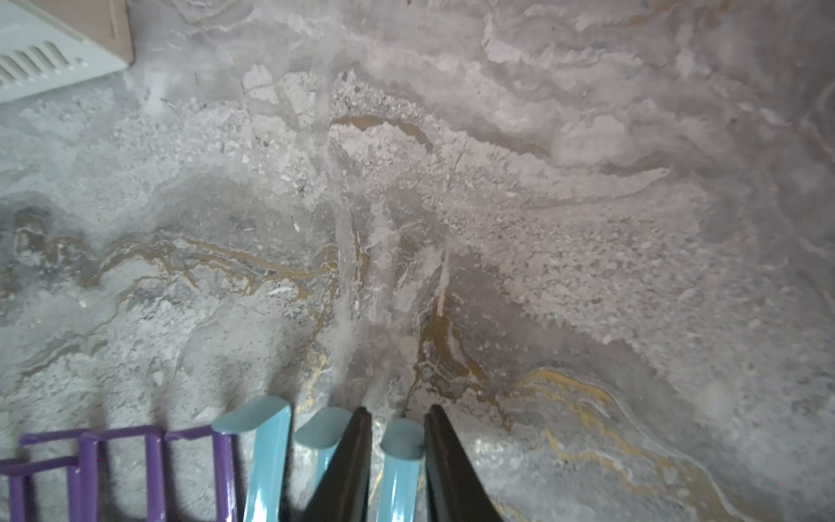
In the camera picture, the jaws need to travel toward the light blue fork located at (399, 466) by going down.
